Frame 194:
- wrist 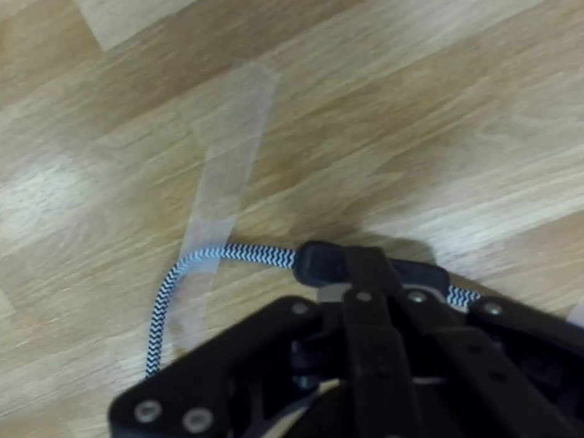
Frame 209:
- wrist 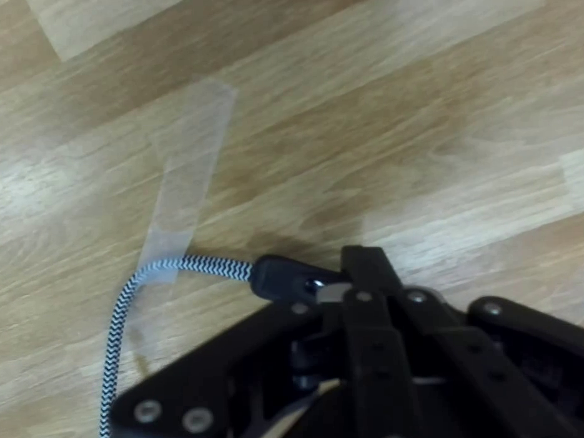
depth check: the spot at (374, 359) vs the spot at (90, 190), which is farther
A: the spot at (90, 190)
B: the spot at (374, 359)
A
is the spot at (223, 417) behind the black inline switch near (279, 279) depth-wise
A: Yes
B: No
B
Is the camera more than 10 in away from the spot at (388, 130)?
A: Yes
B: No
B
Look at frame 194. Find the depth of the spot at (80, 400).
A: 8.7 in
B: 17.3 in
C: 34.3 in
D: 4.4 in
A
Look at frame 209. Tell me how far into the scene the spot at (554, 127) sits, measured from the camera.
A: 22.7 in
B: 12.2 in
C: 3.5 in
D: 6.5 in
D
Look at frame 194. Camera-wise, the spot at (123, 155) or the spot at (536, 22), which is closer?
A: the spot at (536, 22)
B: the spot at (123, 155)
A
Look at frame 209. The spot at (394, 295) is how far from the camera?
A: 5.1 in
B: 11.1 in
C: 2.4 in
A
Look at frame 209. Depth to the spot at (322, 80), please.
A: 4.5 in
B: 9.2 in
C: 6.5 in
C
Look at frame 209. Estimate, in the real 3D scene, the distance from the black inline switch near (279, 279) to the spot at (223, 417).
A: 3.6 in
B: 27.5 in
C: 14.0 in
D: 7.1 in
A
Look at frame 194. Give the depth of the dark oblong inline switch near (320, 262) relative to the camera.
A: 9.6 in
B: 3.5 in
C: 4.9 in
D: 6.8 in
D
